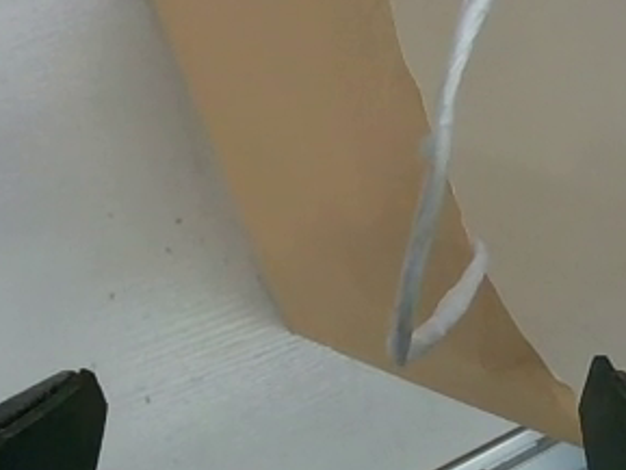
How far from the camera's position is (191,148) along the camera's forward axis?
0.444m

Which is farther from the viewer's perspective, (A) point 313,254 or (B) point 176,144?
(B) point 176,144

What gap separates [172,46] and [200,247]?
0.333ft

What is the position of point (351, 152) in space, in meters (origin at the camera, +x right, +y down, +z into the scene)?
(0.011, -0.023, 0.242)

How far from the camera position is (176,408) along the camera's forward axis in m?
0.443

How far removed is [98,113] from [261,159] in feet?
0.412

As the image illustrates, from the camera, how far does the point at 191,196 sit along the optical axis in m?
0.445

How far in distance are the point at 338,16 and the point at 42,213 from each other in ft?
0.827

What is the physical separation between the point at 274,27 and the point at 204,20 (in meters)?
0.083

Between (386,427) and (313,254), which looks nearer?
(313,254)

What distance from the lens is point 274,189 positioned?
0.344 m

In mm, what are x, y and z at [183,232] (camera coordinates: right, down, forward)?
(-66, -1, 443)

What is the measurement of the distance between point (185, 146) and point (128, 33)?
61 millimetres

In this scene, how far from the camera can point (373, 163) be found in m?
0.229

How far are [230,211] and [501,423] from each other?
0.690ft

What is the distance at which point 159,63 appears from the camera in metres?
0.439

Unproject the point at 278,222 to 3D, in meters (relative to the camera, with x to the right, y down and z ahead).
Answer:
(-0.014, -0.005, 0.362)

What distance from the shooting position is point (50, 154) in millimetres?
423

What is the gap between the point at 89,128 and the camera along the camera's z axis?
428mm

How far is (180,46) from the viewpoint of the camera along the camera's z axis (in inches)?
15.96
